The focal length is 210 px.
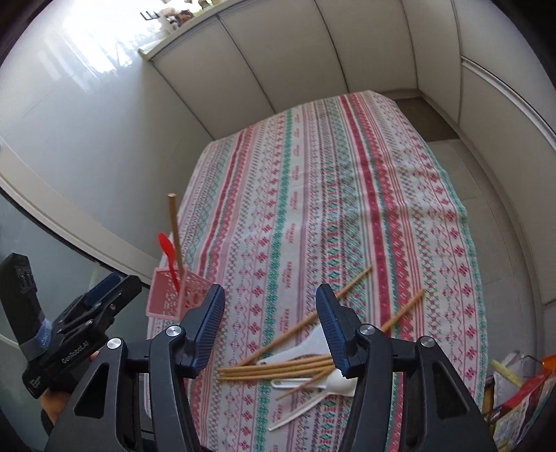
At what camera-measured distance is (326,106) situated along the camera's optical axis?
0.487 m

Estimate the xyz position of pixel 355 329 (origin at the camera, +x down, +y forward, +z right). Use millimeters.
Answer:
(39, 78, 35)

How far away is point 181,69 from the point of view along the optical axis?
73.7 cm

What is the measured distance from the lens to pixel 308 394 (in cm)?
21.9

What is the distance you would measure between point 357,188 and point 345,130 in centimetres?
17.7

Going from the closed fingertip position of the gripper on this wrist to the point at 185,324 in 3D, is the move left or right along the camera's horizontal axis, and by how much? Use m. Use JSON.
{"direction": "left", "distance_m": 0.039}

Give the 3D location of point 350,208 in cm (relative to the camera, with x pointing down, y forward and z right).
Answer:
(-4.3, 32.8, 12.7)

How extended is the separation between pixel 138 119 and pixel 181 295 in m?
0.793

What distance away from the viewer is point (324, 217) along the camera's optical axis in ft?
1.117

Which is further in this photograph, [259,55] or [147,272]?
[259,55]

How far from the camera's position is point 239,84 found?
842mm

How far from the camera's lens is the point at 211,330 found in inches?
3.64

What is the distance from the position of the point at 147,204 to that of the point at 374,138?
737 mm

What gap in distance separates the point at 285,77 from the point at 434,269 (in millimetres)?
994

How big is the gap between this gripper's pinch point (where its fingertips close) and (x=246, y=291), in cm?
21.4

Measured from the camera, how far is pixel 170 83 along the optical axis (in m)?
0.801

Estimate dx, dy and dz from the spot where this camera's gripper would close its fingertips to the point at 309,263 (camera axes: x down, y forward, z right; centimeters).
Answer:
(0.5, 18.0, 5.4)

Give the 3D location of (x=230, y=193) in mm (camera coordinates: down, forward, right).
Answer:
(-94, 472, -93)

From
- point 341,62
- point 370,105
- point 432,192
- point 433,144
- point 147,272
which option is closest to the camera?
point 432,192

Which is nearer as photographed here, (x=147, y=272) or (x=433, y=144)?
(x=147, y=272)

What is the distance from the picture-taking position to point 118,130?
55.5cm

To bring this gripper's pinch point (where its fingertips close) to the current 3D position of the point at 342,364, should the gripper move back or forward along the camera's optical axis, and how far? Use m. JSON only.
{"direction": "back", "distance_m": 0.059}

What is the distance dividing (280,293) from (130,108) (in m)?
0.871

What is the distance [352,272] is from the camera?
0.277 meters

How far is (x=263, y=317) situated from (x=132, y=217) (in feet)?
1.903

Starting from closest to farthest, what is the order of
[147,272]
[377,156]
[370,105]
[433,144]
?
1. [377,156]
2. [370,105]
3. [147,272]
4. [433,144]

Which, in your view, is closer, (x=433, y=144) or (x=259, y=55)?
(x=433, y=144)
